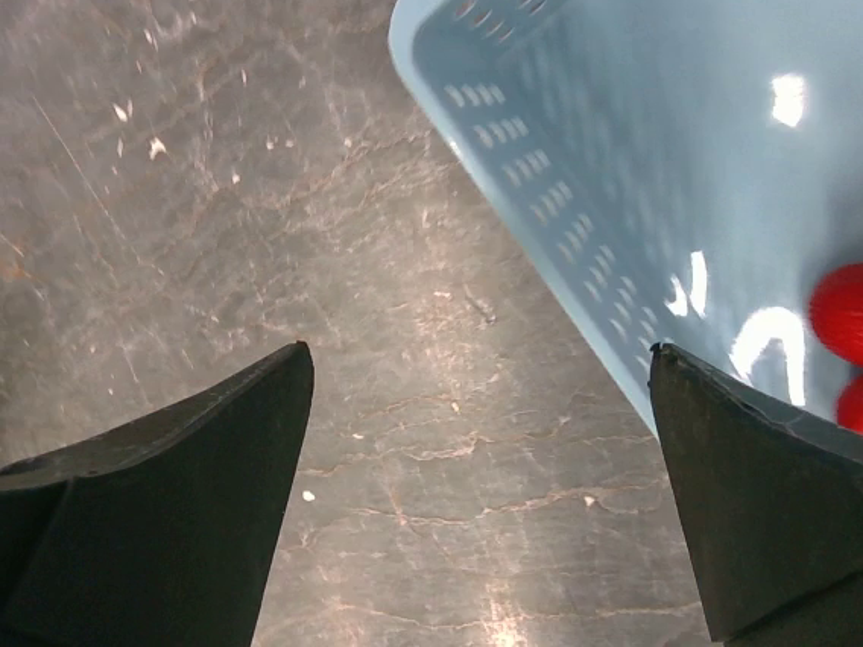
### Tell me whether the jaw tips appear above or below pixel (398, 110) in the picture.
below

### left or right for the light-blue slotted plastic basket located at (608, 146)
right

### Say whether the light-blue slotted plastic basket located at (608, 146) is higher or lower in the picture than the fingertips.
higher

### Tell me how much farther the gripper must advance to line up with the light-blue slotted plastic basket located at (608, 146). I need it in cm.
11.4

